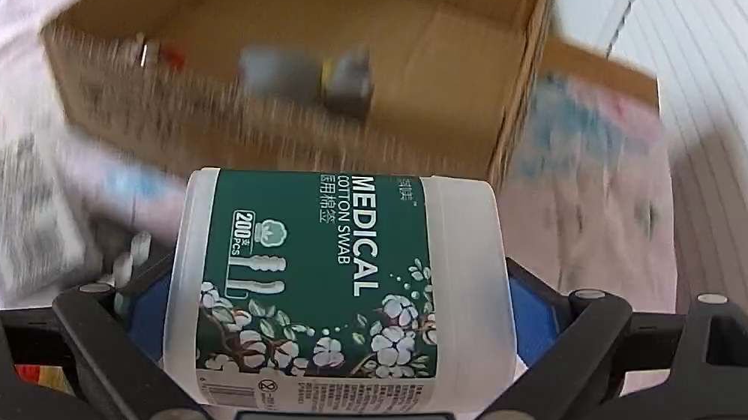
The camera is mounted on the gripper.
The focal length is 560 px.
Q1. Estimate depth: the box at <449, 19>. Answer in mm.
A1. 429 mm

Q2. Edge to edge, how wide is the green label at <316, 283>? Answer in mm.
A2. 47 mm

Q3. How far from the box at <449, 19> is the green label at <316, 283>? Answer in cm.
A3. 35.1 cm

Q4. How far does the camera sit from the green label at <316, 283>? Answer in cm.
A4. 11.2 cm

